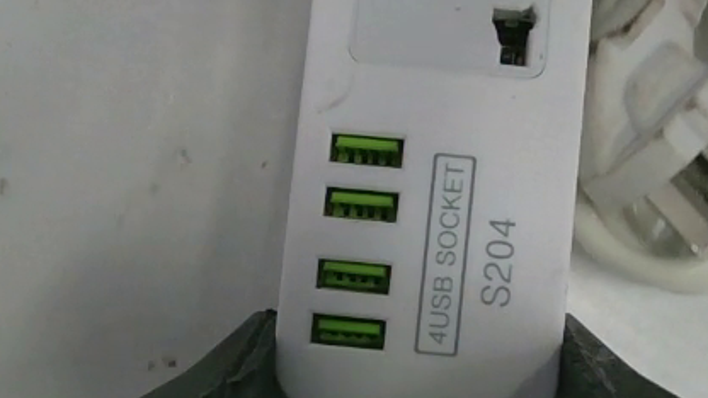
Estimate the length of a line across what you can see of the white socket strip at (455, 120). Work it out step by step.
True size ≈ 4.8 cm
Edges: (301, 105), (579, 132)
Size in pixels = √((579 - 301)² + (132 - 105)²) = 279 px
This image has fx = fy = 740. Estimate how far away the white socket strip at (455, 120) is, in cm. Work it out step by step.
Distance from the camera = focal length · true size / size in pixels = 740 · 4.8 / 279 = 12.7 cm
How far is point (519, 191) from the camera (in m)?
0.126
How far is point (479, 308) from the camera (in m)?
0.126
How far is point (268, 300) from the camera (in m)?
0.152
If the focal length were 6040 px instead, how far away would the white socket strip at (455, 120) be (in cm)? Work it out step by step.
Distance from the camera = focal length · true size / size in pixels = 6040 · 4.8 / 279 = 103.9 cm
